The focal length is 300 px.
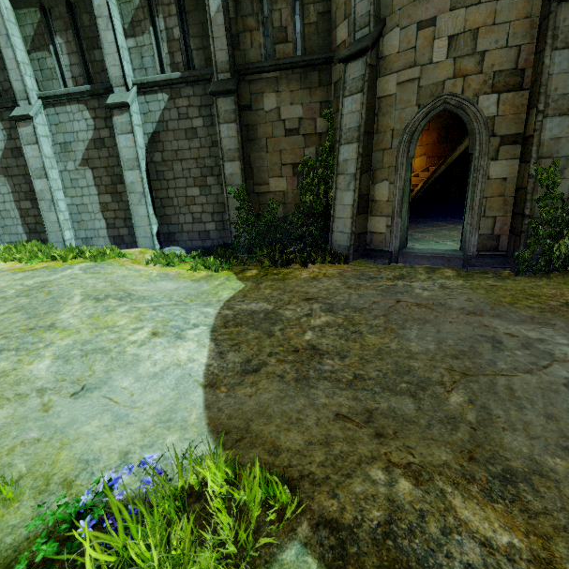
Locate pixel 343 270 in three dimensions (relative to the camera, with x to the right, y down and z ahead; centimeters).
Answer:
(157, -37, 800)

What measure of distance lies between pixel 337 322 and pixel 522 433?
9.10 ft

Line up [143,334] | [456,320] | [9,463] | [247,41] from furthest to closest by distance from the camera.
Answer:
[247,41] > [456,320] > [143,334] > [9,463]

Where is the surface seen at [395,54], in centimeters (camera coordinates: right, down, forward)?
(274, -569, 751)

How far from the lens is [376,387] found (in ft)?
11.4

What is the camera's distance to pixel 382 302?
5773mm

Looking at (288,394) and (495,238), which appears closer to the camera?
(288,394)

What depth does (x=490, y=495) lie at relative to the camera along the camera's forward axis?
2.15 m

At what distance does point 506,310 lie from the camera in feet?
16.6

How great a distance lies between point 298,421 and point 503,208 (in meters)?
7.39

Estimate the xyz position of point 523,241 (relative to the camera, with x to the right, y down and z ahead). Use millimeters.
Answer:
(5267, -945, 6629)

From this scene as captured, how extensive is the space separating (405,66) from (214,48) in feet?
19.0

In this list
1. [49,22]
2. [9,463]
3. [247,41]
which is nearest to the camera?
[9,463]

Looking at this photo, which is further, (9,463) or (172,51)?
(172,51)

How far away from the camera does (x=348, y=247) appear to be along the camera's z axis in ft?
28.8

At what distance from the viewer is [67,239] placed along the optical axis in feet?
38.4

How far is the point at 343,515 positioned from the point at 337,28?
1132 centimetres

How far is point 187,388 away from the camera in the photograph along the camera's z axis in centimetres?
352

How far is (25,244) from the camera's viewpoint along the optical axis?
12.0 metres

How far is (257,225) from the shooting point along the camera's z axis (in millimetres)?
10335

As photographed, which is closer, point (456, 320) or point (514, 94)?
point (456, 320)

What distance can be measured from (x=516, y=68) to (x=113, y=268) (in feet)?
36.1

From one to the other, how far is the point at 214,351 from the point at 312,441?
6.30 ft
